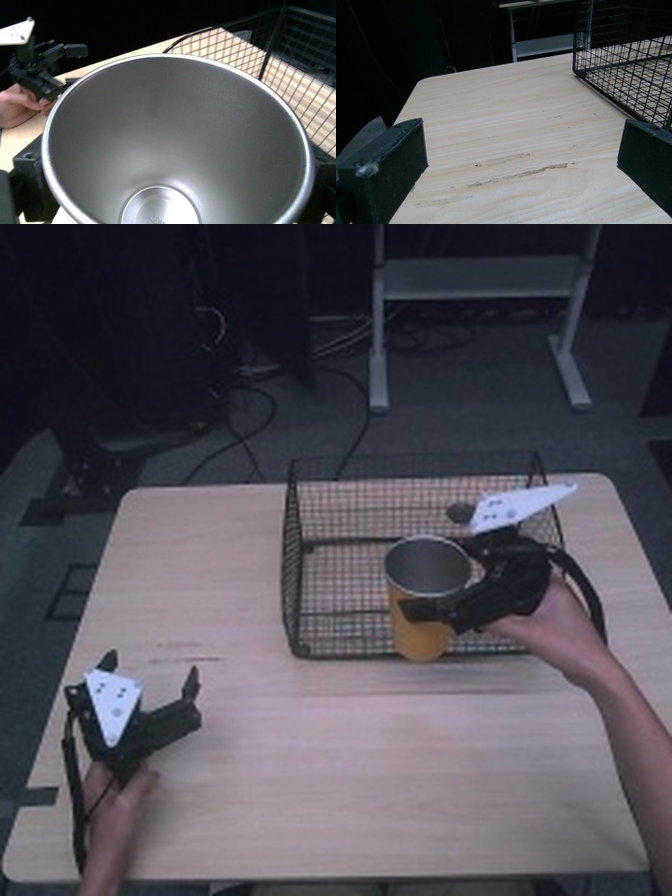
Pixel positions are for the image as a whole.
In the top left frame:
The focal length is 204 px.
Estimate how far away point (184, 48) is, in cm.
52.9
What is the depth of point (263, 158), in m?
0.075
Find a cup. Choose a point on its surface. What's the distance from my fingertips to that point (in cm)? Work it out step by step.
Where the fingertips would meet: pixel (158, 123), depth ≈ 11.2 cm
Cup: pixel (174, 144), depth ≈ 11.8 cm
Forward = object depth - fingertip depth = 11.8 - 11.2 = 0.6 cm
Right of the fingertips ≈ 1.0 cm
Down from the fingertips ≈ 1.2 cm
Total distance = sqrt(forward^2 + right^2 + down^2) = sqrt(0.6^2 + 1.0^2 + 1.2^2) = 1.7 cm
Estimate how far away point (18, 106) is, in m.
0.370
